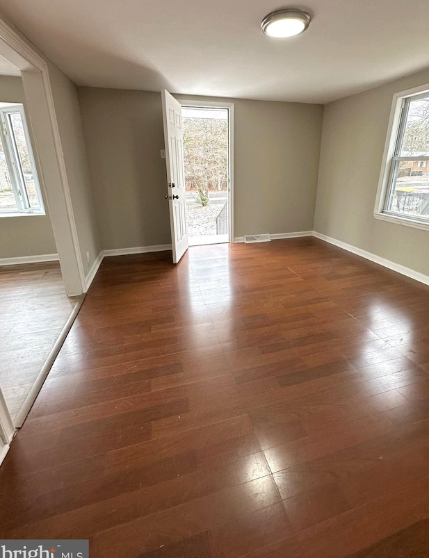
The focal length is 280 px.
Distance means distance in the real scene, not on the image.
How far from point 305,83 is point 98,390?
401cm

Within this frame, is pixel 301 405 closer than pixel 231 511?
No

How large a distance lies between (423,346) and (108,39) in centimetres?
343

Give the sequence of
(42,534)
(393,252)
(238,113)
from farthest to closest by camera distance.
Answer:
(238,113) > (393,252) > (42,534)

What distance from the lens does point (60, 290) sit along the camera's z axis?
3.11 metres

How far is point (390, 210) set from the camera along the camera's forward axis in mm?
3638

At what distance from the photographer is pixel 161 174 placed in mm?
4151

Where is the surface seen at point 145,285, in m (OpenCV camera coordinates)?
(-0.80, 0.07, 3.23)

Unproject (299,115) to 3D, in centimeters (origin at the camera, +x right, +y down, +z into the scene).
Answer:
(138, -266, 451)

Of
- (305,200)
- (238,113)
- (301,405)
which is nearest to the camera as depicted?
(301,405)

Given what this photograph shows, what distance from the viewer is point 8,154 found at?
3.80m

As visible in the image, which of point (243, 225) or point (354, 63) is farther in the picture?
point (243, 225)

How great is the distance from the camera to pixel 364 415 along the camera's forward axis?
1.51 m

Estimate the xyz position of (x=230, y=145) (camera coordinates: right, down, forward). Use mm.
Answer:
(248, -2063, 4285)

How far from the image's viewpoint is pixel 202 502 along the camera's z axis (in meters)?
1.13

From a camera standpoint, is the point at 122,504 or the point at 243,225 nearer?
the point at 122,504

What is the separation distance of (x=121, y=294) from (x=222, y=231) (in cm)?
396

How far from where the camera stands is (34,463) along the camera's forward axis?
4.25ft

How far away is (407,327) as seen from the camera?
232 centimetres

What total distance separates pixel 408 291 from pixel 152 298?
9.01ft

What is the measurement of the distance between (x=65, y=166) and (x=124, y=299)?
1.45 metres

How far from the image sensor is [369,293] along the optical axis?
294 cm

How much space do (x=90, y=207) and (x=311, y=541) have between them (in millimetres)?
3946
